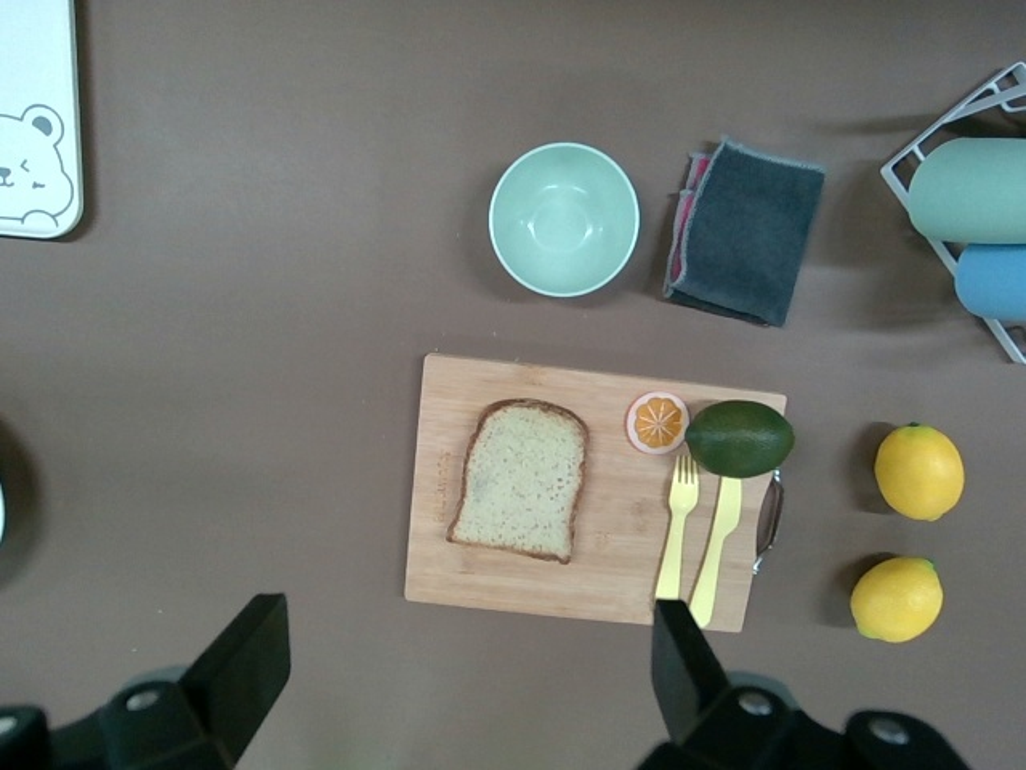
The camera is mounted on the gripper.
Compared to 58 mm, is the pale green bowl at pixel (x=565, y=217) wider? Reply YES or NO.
YES

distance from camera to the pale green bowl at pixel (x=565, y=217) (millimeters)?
530

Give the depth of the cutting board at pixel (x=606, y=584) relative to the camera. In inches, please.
23.2

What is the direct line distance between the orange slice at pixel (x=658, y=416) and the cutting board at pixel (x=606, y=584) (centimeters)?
17.0

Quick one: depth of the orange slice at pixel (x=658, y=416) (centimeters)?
55.6

